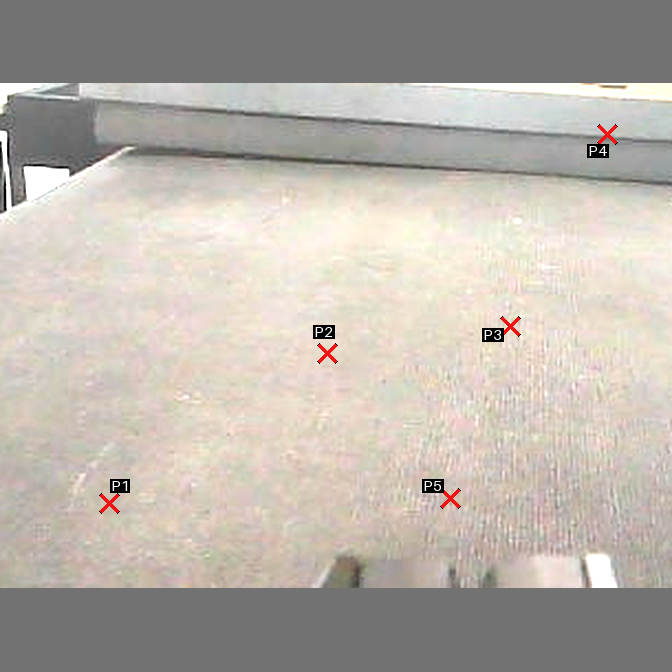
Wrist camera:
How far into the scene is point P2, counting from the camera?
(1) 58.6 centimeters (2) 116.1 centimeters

(1)

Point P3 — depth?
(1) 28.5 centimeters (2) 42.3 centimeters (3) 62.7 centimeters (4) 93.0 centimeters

(3)

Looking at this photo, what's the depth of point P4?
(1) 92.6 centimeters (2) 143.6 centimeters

(1)

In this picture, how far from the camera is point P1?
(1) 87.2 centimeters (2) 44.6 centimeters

(2)

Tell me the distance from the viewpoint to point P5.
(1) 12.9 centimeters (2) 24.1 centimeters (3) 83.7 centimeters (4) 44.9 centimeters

(4)

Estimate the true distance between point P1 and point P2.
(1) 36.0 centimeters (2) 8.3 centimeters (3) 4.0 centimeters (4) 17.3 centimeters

(4)

